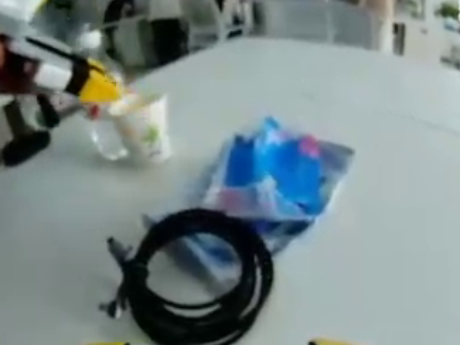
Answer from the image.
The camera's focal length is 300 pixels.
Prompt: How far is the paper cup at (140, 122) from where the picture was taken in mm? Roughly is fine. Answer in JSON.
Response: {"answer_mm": 325}

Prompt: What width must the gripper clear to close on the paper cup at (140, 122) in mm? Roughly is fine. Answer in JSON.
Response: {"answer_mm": 57}

